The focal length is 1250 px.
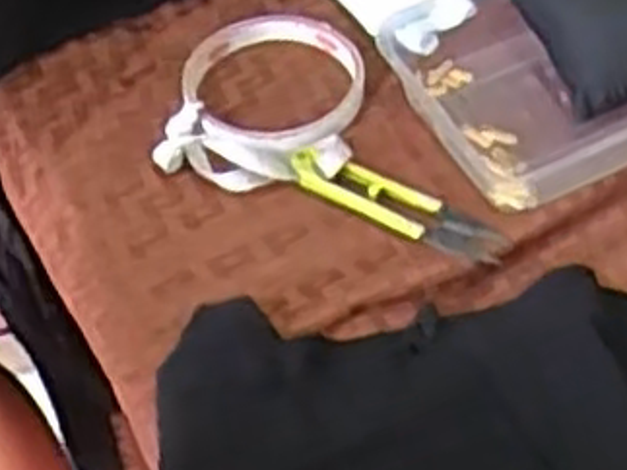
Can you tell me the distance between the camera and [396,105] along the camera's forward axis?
58.5 cm

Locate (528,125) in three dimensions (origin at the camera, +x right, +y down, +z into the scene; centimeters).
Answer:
(10.0, -5.1, 57.4)

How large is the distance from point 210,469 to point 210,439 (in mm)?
17

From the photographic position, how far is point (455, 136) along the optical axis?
558 mm

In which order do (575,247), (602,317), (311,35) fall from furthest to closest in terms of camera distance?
(311,35) > (575,247) > (602,317)

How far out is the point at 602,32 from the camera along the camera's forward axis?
1.863ft

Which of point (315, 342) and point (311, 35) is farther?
point (311, 35)

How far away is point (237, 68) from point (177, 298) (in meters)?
0.13

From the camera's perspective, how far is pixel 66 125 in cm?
58.3

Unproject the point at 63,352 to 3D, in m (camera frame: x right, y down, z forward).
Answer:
(-0.146, 0.069, 0.745)

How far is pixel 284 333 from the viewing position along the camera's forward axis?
0.50 meters

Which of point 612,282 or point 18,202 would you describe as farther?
point 18,202

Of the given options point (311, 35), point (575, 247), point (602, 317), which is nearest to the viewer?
point (602, 317)

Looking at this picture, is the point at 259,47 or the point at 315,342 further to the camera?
the point at 259,47

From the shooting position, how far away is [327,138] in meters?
0.56

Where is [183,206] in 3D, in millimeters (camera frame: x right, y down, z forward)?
(-57, -12, 551)

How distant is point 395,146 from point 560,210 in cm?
8.0

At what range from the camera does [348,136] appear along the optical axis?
1.851ft

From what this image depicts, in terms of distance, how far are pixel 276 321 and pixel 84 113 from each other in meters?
0.15

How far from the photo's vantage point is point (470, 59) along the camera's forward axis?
1.968 feet

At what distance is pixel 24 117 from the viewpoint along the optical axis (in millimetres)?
590

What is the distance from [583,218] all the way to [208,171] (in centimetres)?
16.7

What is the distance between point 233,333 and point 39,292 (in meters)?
0.23
